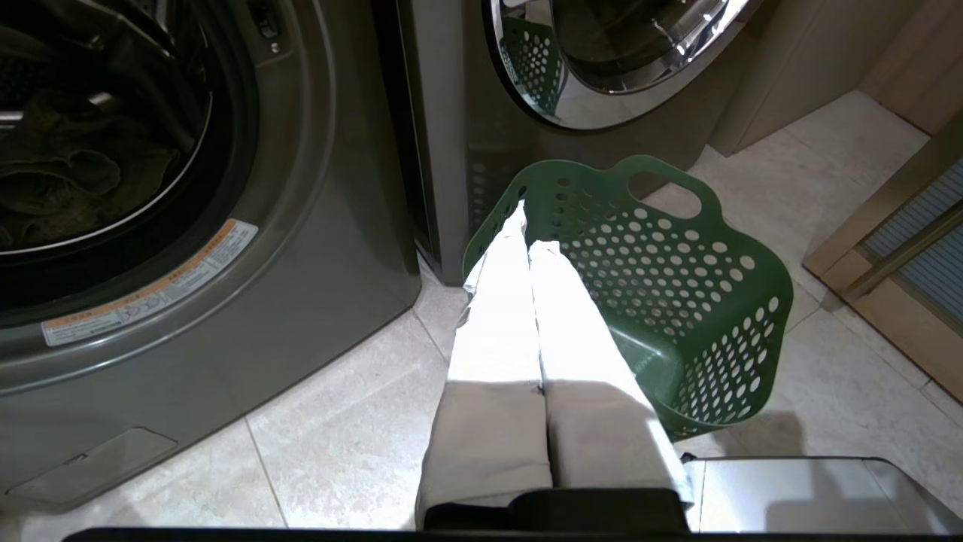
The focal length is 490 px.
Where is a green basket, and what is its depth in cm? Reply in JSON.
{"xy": [687, 281], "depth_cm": 73.2}
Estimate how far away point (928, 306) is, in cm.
79.5
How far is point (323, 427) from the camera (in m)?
0.796
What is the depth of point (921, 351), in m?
0.827
